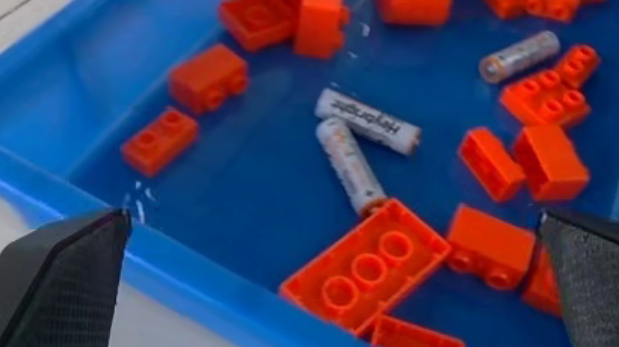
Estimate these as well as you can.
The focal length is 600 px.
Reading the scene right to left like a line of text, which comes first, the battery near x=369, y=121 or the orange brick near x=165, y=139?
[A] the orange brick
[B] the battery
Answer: B
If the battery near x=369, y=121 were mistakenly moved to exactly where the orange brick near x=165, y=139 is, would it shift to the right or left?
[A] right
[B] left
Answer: B
